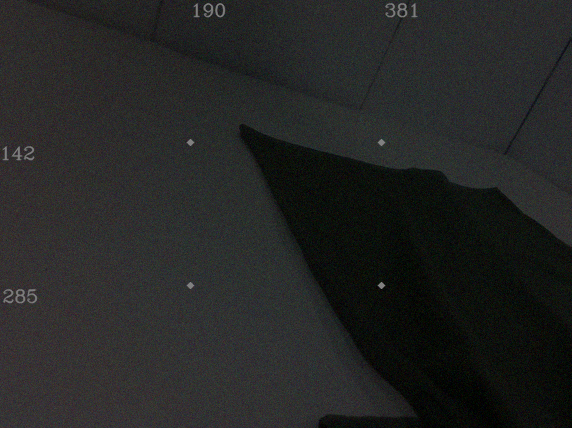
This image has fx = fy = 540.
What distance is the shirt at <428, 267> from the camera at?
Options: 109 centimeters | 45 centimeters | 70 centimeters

45 centimeters

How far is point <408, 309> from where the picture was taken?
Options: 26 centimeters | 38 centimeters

38 centimeters

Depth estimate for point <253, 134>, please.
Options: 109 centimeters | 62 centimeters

62 centimeters

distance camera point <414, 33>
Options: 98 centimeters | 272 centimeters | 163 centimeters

98 centimeters

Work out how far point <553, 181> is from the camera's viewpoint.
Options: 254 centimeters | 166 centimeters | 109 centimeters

109 centimeters

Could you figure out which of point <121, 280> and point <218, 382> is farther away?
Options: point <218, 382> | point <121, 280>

point <121, 280>

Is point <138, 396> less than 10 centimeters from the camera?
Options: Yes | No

No

